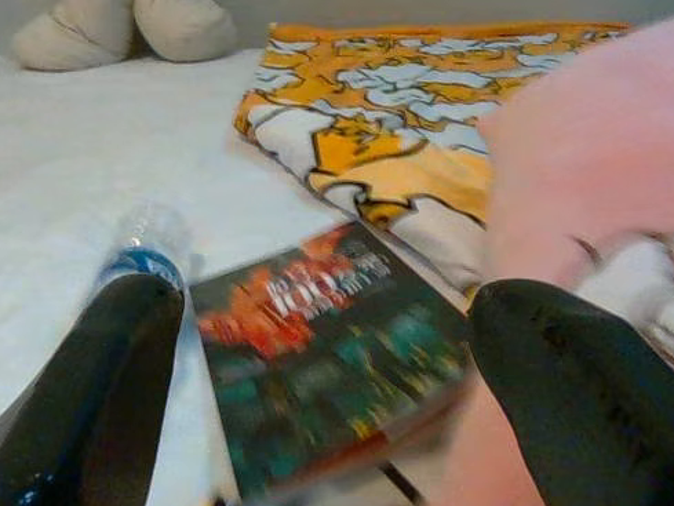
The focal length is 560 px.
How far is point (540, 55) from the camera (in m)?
0.944
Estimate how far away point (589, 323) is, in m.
0.076
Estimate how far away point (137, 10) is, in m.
1.117
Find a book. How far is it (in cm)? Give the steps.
Pixel: (321, 357)
Edges: (217, 396), (454, 306)
Apparent span = sqrt((454 - 217)**2 + (396 - 306)**2) = 254 px
Physical span ~ 14.0 cm
Distance = focal length * physical span / apparent span = 560 * 14.0 / 254 = 30.9 cm
